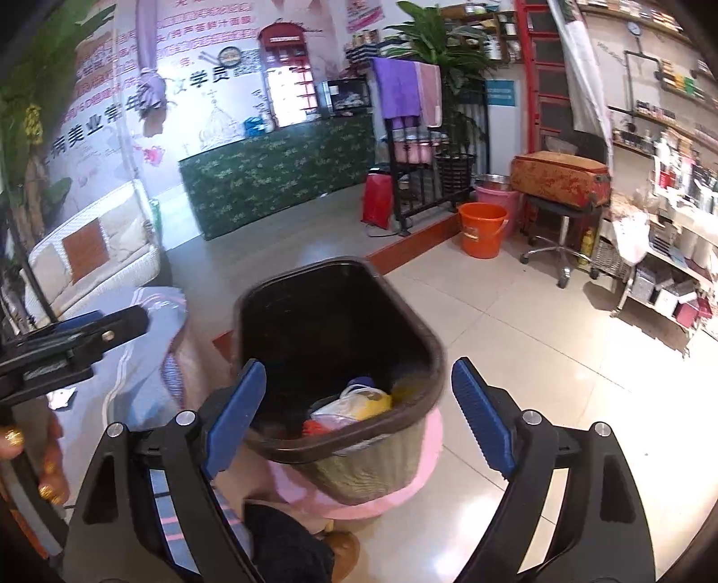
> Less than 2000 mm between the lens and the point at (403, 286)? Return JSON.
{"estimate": true}
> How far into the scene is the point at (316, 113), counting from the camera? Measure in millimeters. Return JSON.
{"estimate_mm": 2461}
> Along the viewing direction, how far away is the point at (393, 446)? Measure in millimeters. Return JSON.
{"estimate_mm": 238}
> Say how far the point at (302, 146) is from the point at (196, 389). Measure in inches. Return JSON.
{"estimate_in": 97.1}
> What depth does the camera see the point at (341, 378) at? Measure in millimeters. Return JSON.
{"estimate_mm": 546}
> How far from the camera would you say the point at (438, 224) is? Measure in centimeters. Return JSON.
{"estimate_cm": 163.8}
